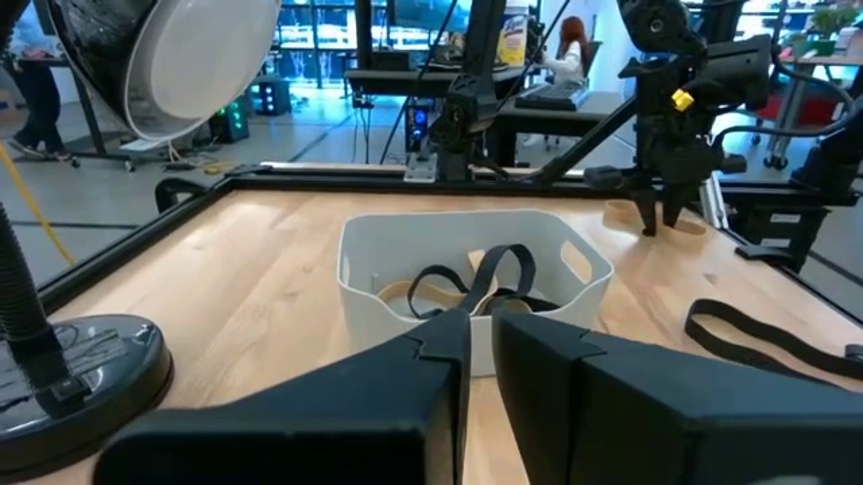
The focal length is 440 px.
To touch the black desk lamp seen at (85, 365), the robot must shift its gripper 24.0cm to the left, 11.5cm down and 14.2cm forward.
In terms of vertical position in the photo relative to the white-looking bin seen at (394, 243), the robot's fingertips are further down.
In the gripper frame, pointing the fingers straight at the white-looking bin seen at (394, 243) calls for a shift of 4.9cm to the left and 7.9cm down.
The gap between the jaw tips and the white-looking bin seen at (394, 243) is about 29.9cm.
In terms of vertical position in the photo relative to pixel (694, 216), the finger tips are further down.
